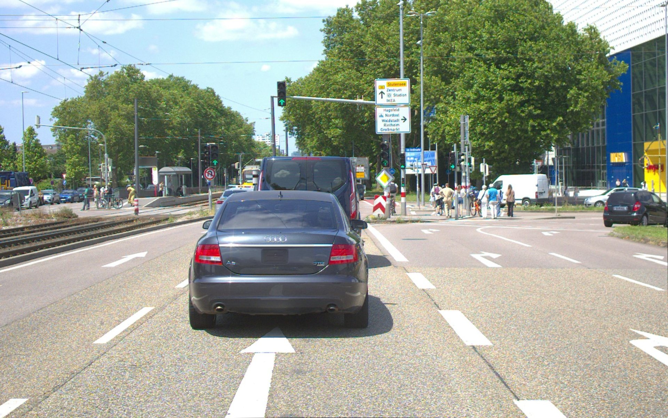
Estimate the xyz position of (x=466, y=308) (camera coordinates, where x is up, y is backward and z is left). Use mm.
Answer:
(-1256, -14583, -1651)

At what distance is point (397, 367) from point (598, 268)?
1265 cm

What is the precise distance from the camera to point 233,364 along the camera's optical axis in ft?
33.1

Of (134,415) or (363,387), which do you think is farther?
(363,387)

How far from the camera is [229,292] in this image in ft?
37.6

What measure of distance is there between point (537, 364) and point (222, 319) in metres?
3.42

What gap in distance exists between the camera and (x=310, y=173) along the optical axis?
825 inches

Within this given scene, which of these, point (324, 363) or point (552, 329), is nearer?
point (324, 363)

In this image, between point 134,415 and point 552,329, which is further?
point 552,329

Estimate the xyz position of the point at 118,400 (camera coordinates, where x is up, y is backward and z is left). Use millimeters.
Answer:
(-1377, -8451, 1512)

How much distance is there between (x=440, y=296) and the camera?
1598 cm

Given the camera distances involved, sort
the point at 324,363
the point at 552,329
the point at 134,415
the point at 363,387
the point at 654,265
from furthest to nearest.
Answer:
the point at 654,265
the point at 552,329
the point at 324,363
the point at 363,387
the point at 134,415

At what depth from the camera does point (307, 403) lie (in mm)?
8313

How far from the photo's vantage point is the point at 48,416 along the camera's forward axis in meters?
7.87

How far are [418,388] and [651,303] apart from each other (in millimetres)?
7271

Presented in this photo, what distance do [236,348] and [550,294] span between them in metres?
6.69

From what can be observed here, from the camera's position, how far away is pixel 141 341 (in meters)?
11.4

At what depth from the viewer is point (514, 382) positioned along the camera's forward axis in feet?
29.9

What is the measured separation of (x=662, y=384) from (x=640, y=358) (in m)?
1.50

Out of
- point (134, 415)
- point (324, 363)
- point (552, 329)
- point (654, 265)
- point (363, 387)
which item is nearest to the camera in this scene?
point (134, 415)

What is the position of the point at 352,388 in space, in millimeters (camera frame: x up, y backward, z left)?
(-1362, -8926, -153)

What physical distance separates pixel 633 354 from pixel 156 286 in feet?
28.3

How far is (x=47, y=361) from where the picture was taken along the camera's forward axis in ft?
33.4
